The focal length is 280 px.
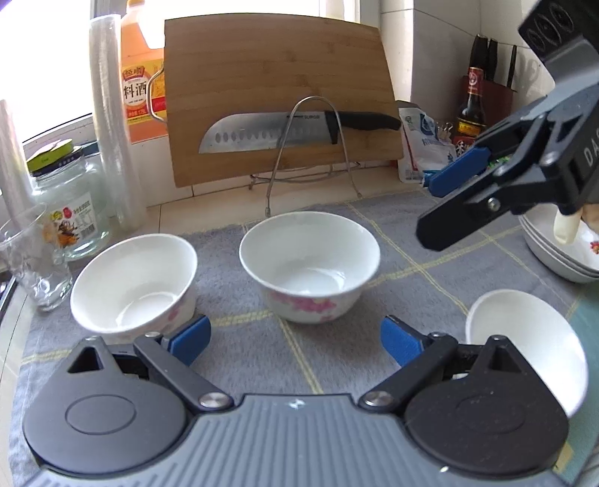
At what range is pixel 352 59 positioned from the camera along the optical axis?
35.4cm

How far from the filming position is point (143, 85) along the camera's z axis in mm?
294

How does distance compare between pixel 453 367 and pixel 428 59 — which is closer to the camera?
pixel 453 367

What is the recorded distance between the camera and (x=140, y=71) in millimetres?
280

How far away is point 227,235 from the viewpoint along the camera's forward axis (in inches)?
12.35

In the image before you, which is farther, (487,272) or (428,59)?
(428,59)

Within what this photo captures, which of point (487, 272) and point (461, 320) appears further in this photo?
point (487, 272)

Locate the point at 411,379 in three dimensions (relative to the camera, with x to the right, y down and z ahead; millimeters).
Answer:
(31, 36, 68)

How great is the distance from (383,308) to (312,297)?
8.2 cm

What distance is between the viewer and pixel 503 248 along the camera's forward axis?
11.96 inches

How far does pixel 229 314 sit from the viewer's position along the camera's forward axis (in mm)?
219

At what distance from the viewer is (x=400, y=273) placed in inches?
10.30

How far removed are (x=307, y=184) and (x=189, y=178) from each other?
199mm

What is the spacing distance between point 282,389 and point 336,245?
0.133 m

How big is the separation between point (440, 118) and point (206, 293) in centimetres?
59.9

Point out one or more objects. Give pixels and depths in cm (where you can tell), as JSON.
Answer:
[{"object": "grey checked cloth", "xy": [411, 239]}, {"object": "cutting board", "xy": [277, 93], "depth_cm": 33.0}, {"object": "knife", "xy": [295, 129], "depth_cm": 34.3}]

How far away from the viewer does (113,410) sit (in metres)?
0.047

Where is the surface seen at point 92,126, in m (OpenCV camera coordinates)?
(-0.394, -0.238, 0.364)
